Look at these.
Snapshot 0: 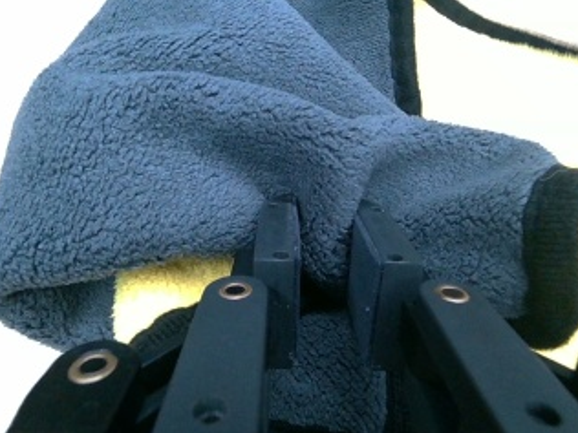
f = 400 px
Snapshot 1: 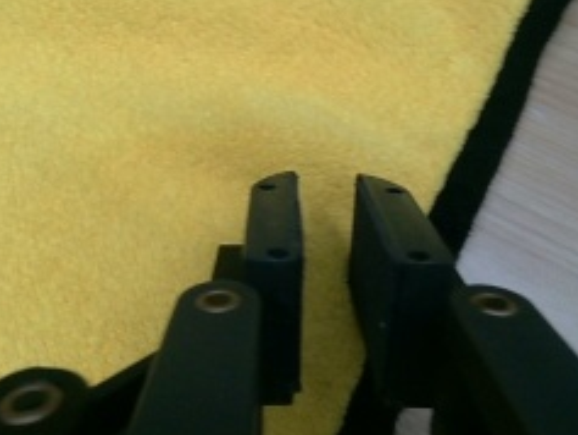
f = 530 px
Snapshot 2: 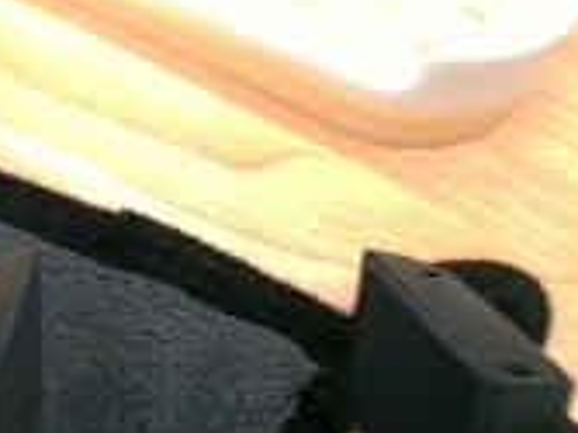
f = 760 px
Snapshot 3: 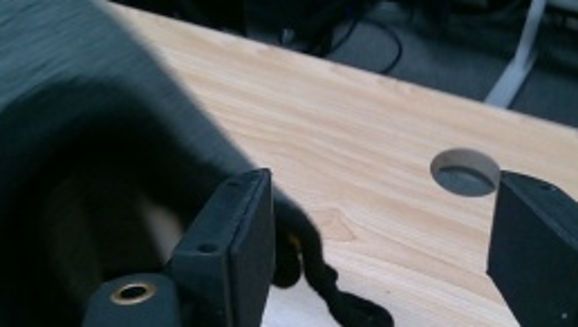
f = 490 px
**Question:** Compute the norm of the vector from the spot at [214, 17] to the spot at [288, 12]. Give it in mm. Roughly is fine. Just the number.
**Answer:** 247

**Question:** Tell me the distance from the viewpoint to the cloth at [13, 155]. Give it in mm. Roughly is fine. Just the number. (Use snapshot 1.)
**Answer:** 124

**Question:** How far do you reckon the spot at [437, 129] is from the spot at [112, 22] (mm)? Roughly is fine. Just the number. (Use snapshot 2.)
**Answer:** 75

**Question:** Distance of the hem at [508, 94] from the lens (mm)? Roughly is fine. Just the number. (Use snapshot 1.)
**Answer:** 134

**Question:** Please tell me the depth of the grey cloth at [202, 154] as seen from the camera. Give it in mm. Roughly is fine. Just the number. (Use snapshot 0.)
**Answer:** 100

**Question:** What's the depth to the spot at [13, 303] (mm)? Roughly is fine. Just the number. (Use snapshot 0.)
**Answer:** 97

